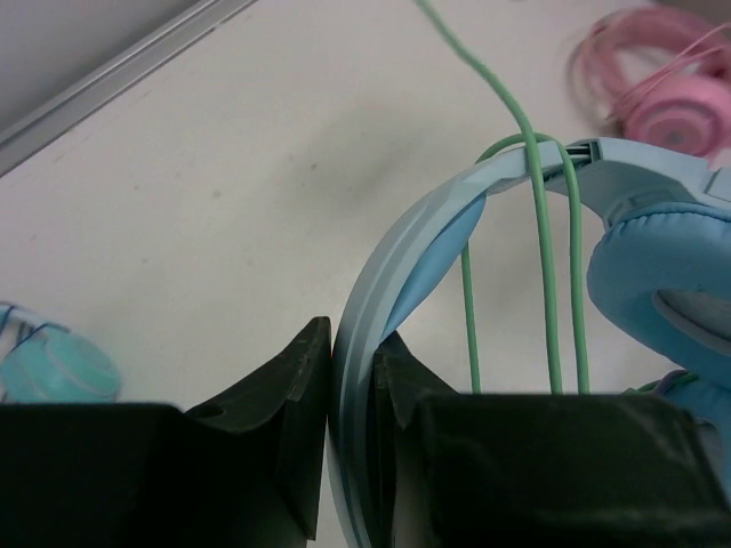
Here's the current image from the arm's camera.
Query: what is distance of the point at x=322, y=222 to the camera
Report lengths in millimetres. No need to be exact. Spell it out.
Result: Four hundred seventy-five millimetres.
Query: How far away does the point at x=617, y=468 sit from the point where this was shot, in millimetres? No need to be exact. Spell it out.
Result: Thirty-one millimetres.
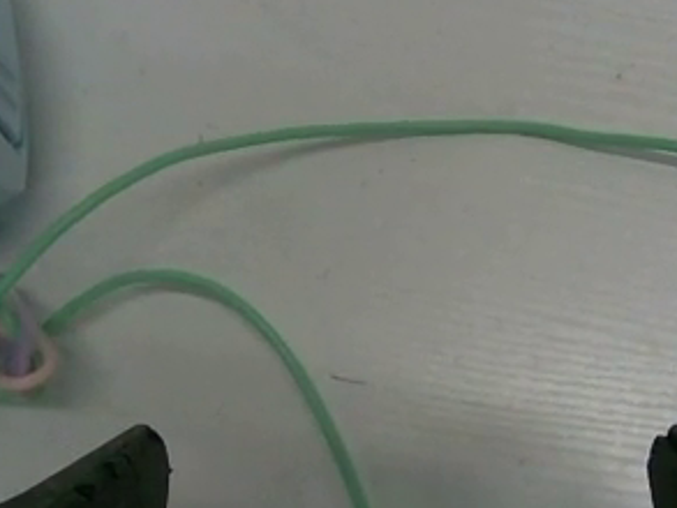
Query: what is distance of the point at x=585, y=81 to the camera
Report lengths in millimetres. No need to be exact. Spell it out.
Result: Two hundred fifty-three millimetres.
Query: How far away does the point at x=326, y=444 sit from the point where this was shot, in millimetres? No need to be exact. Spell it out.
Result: Two hundred forty-five millimetres.
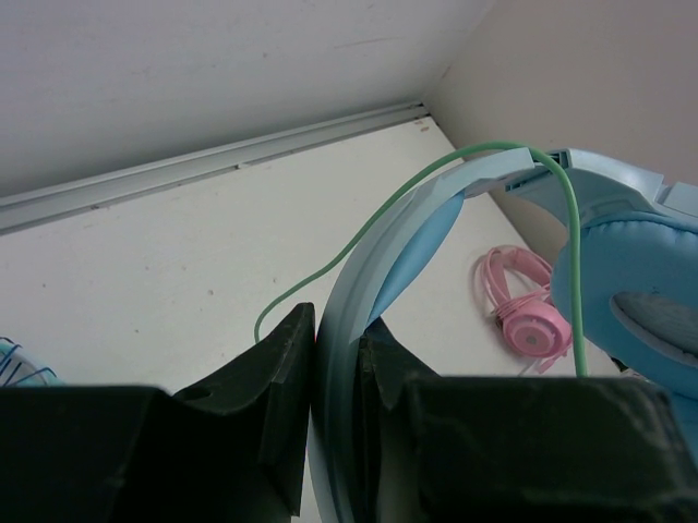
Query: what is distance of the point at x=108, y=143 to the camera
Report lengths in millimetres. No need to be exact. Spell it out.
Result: Five hundred forty-five millimetres.
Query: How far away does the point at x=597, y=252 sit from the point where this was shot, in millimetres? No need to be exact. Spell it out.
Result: One hundred sixty-two millimetres.
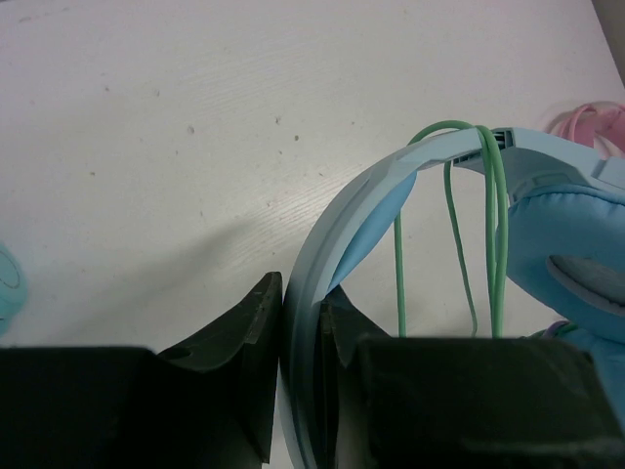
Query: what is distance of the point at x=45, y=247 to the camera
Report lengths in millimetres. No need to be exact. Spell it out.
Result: Three hundred thirty millimetres.
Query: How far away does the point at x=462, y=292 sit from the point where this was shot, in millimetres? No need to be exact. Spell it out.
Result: Four hundred sixty-five millimetres.
